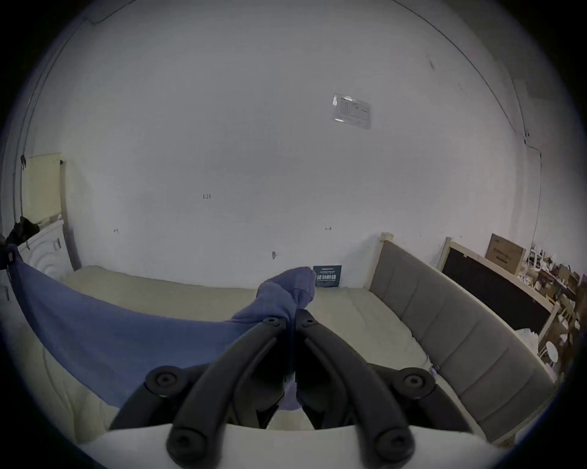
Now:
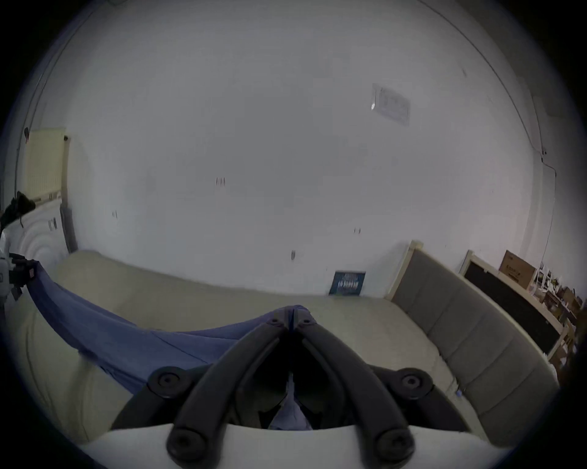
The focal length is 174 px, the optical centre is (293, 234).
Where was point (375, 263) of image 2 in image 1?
[350, 256]
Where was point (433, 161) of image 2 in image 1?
[398, 158]
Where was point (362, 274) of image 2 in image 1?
[339, 267]
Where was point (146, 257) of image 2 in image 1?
[147, 267]
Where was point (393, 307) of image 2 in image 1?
[370, 296]
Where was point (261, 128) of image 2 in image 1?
[236, 149]
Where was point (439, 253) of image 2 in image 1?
[414, 243]
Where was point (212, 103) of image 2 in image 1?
[193, 129]
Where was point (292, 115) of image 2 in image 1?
[261, 134]
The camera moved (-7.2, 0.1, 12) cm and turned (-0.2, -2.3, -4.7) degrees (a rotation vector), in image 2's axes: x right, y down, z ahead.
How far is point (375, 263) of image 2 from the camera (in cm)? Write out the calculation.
Same point in image 1: (350, 256)
Lens distortion: too large to triangulate
Depth by eye ~ 81.2 cm
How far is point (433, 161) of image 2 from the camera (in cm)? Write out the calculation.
Same point in image 1: (398, 158)
Lens distortion: too large to triangulate
Depth by eye ~ 66.7 cm
